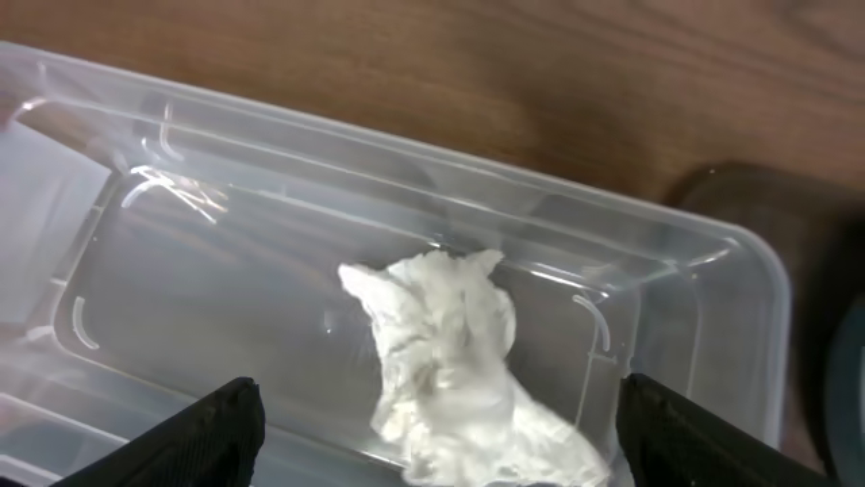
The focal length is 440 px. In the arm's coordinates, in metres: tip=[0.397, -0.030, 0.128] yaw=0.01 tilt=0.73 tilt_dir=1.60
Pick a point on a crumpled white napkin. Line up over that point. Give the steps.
Crumpled white napkin: at (448, 357)
Spot straight below the gripper: (438, 384)
Gap right in the image: about 0.004 m
Gap up in the image: about 0.011 m
Image right, in the arm's axes = (cos(yaw), sin(yaw)) = (cos(0.01), sin(0.01)) = (1.000, 0.010)
Image up, in the arm's axes = (-sin(yaw), cos(yaw)) = (-0.010, 1.000)
Move = gap right * image right + gap up * image up = 0.004 * (1.000, 0.010) + 0.011 * (-0.010, 1.000) = (0.004, 0.011) m
Target = tip + move = (0.397, -0.030) + (0.004, 0.011) = (0.401, -0.019) m
Distance to move = sqrt(0.004^2 + 0.011^2) = 0.012 m
Lined up before moving (within 0.02 m)? 0.012 < 0.02, so yes
